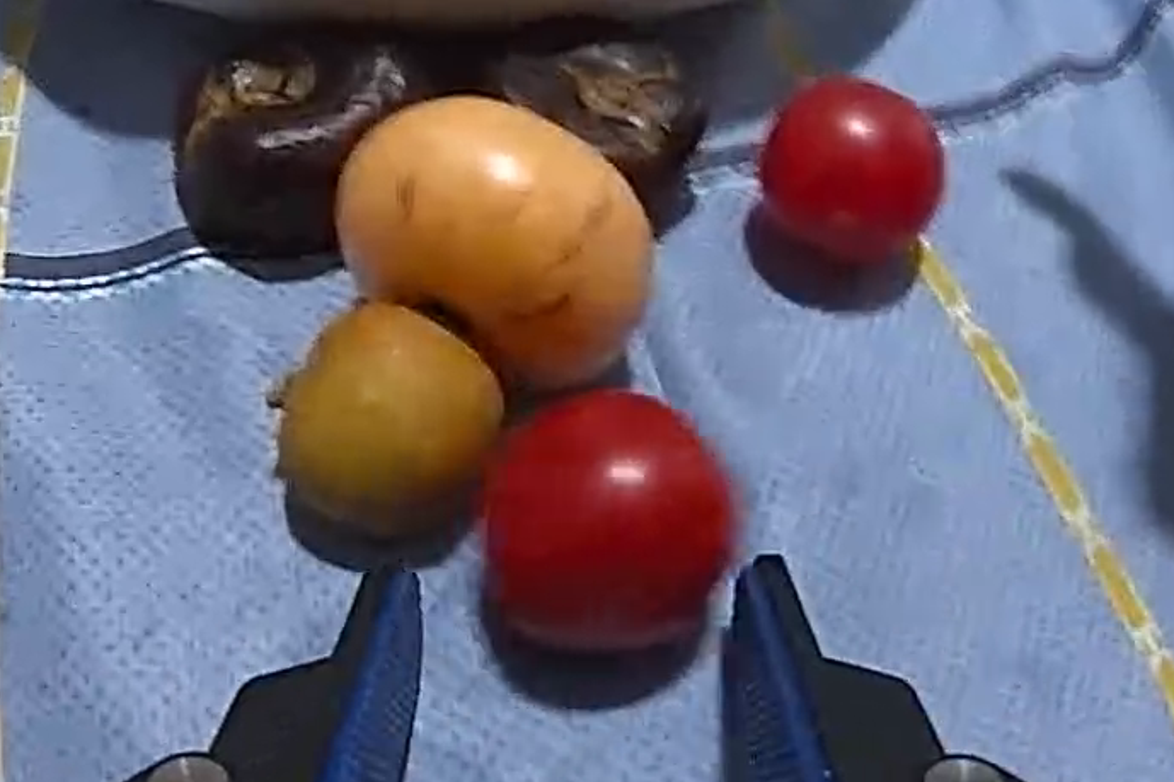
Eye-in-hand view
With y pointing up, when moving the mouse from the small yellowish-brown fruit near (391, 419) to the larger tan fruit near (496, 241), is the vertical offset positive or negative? positive
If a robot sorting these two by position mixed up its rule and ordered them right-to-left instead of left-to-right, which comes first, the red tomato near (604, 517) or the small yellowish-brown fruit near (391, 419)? the red tomato
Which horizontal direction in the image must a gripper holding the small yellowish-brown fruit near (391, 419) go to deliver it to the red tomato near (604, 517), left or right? right
